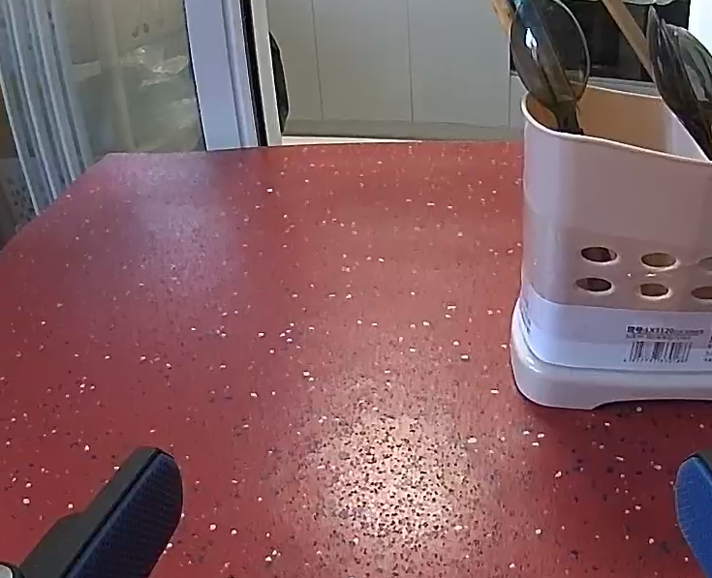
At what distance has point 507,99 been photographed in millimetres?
1893

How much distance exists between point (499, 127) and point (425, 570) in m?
1.931

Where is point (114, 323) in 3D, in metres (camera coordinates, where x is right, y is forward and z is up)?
(-0.153, 0.358, -0.022)

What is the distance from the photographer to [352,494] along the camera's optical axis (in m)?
0.237

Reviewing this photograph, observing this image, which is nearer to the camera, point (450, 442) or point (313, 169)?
point (450, 442)

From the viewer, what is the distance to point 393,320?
33.4 cm

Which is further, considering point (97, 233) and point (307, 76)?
point (307, 76)

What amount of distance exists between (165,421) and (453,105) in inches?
73.69

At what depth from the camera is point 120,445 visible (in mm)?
271

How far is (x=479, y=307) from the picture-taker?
0.335m

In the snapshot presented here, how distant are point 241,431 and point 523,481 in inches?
5.12

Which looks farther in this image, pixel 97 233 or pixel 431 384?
pixel 97 233

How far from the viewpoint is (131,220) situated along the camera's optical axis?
480mm

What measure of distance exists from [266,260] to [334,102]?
1.829 m

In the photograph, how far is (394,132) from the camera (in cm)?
209.6

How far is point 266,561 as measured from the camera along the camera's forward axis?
0.700 ft

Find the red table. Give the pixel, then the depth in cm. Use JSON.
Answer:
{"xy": [277, 355], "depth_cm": 31.7}

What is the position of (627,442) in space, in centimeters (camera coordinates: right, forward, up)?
(11.8, 23.9, -6.9)
